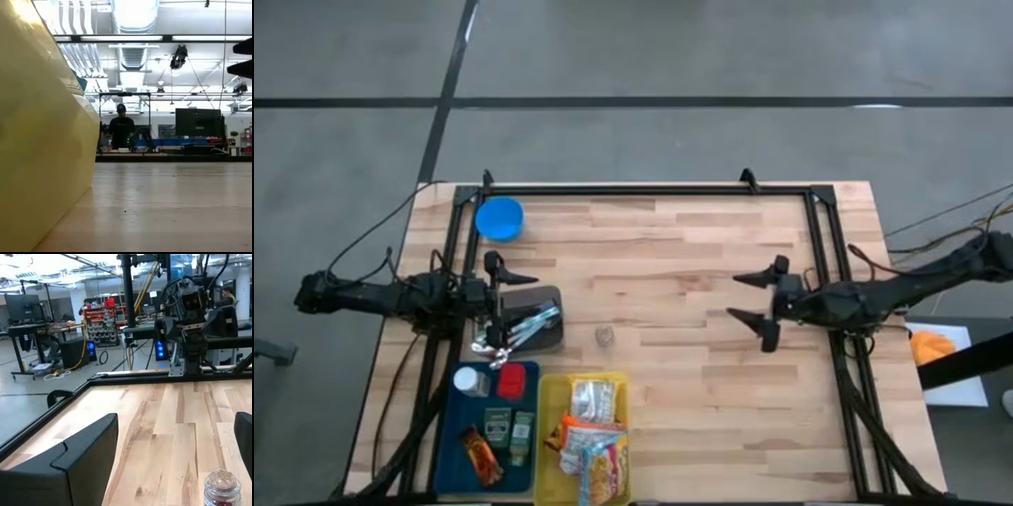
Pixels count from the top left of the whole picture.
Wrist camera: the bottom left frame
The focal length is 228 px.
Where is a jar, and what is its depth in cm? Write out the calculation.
Location: (220, 488)
Opposite edges: (204, 487), (240, 487)
Size in the image = 240 - 204 = 36 px
Physical size ≈ 3.9 cm
Depth = focal length · physical size / size in the image = 228 · 3.9 / 36 = 24.7 cm
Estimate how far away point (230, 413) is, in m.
0.520
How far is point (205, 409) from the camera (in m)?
0.556
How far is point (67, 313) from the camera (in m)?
5.198
